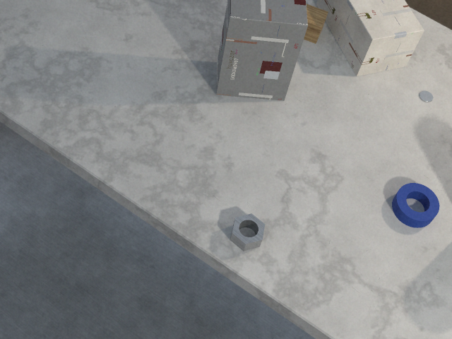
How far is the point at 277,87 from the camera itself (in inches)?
38.08

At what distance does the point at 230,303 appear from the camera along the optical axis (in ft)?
5.23

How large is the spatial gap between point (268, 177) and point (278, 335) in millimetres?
751

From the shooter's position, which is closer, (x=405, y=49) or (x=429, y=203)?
(x=429, y=203)

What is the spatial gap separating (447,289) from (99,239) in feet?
3.20

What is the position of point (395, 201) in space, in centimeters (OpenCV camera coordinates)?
(22.5, 4.3, 90.4)

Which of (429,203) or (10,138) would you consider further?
(10,138)

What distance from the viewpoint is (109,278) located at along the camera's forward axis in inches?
62.60

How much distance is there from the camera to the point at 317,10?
1050 mm

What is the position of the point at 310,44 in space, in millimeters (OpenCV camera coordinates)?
(131, -194, 1060)

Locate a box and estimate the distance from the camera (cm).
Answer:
[260,47], 89.8 cm

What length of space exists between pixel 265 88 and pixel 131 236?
31.26 inches

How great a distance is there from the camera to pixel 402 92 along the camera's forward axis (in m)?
1.03

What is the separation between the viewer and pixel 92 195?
5.588 feet

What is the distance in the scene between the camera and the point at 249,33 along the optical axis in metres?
0.88

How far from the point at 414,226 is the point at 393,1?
1.139 feet

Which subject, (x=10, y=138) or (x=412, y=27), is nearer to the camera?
(x=412, y=27)

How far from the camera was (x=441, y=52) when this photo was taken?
3.566 ft
